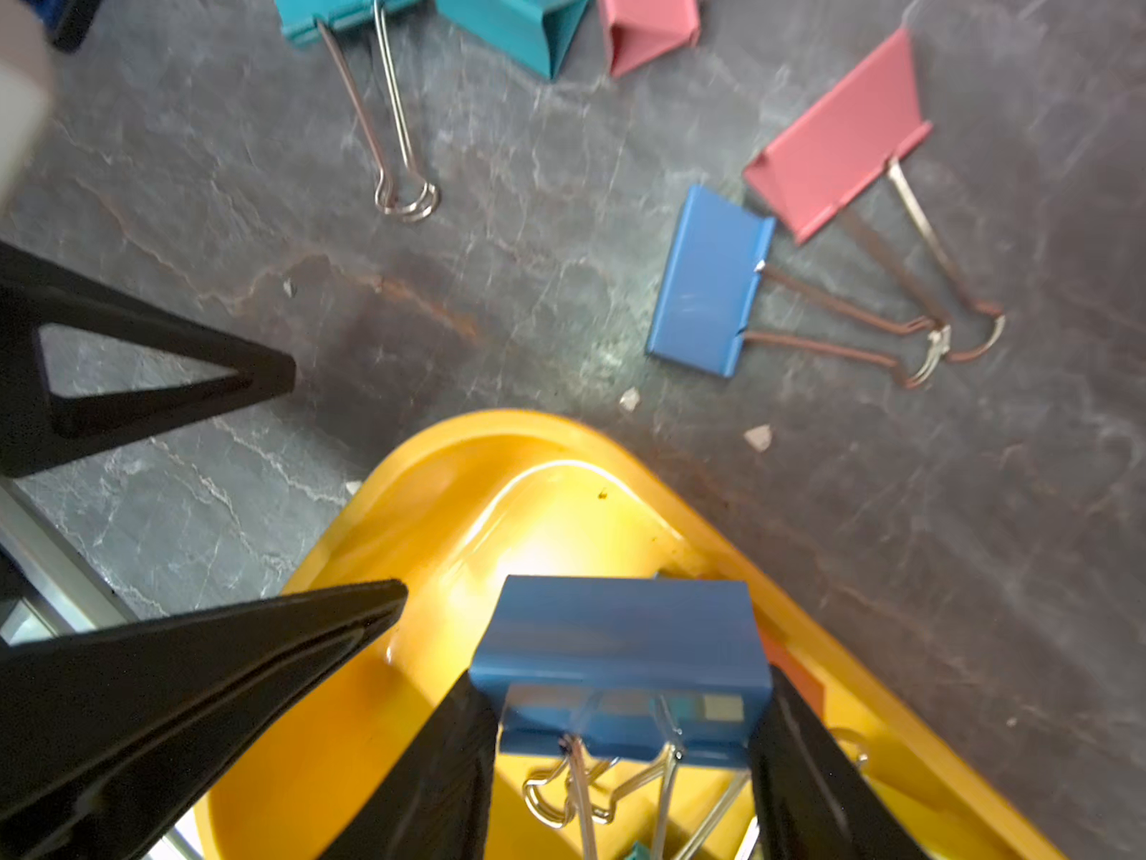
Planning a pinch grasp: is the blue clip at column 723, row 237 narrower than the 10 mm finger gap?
no
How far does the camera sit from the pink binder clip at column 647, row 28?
157 mm
